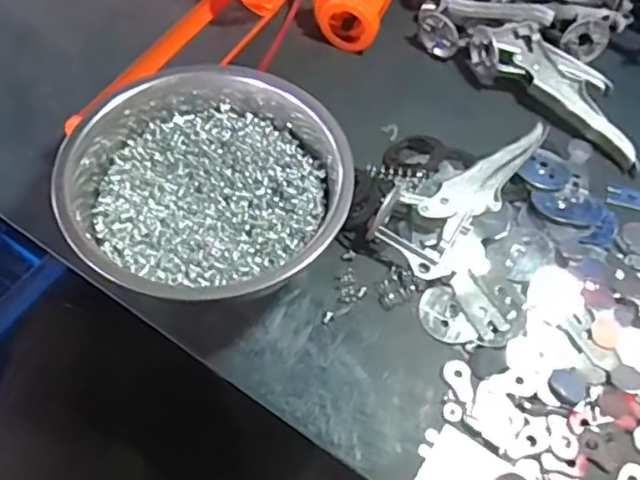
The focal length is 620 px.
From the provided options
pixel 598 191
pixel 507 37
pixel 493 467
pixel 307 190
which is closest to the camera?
pixel 493 467

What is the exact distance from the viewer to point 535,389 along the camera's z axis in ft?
1.307

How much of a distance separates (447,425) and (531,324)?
3.62 inches

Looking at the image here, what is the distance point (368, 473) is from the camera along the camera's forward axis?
0.374m

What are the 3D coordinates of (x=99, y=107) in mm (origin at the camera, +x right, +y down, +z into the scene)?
(-148, -89, 415)

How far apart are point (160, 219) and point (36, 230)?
4.63 inches

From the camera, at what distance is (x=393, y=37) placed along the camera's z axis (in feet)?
1.940

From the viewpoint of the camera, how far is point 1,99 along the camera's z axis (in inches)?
20.38

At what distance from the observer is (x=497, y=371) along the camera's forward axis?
40.8 centimetres

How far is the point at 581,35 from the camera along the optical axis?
0.568 meters

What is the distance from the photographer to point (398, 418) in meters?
0.393

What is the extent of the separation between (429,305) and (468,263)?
0.042 meters

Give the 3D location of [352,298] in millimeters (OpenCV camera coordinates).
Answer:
(23, 41, 436)

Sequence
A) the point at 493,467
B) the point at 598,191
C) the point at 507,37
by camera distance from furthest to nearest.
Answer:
the point at 507,37 → the point at 598,191 → the point at 493,467

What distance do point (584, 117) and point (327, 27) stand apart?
237 millimetres

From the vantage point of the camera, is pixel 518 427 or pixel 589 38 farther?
pixel 589 38

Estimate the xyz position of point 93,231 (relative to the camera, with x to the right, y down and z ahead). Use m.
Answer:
(-0.148, -0.006, 0.406)

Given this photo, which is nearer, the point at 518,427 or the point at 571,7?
the point at 518,427

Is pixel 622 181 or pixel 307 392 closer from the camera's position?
pixel 307 392

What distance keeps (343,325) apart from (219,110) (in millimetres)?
183

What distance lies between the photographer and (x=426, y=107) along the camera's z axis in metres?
0.543

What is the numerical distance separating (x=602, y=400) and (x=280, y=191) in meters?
0.253

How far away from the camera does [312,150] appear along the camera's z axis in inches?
17.75
